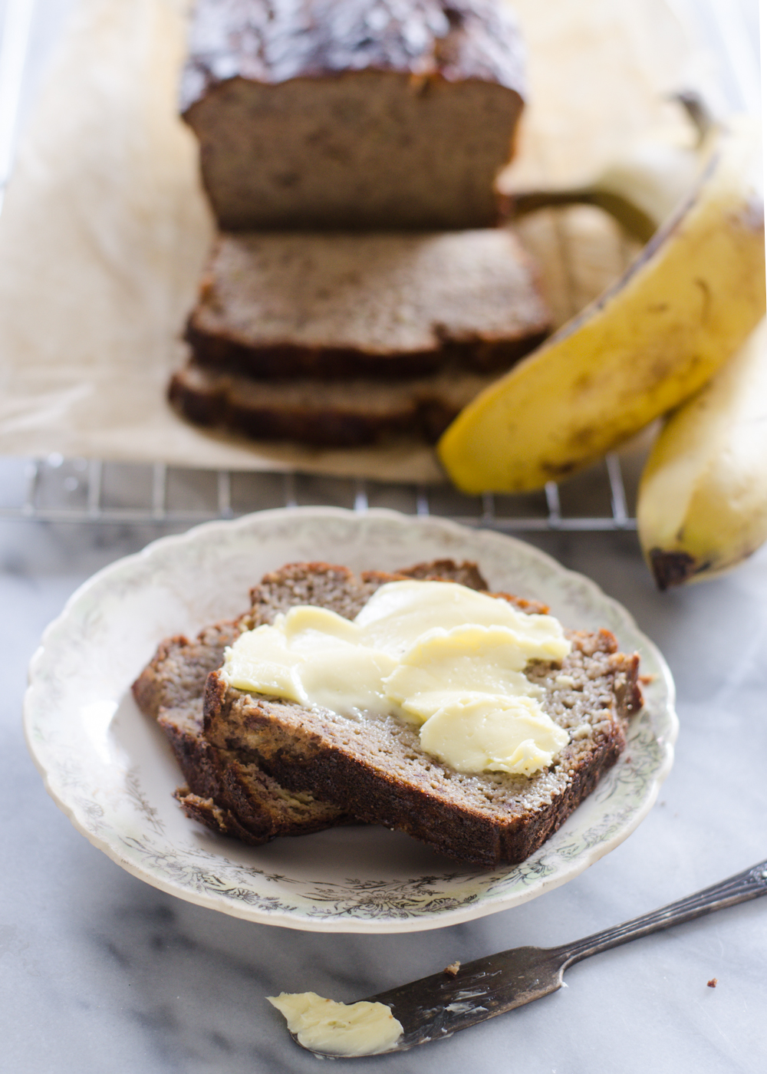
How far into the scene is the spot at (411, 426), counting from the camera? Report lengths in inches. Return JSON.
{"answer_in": 20.3}
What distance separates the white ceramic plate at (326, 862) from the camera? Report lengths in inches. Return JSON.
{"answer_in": 13.9}
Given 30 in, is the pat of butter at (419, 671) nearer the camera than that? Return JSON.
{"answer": true}
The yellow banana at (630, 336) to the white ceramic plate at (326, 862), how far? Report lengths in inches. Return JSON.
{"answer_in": 7.7}
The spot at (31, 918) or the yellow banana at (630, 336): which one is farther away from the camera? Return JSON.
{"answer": "yellow banana at (630, 336)"}
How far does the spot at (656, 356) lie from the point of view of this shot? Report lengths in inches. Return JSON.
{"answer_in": 17.5}
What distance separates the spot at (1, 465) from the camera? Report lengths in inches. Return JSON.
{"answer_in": 19.6}
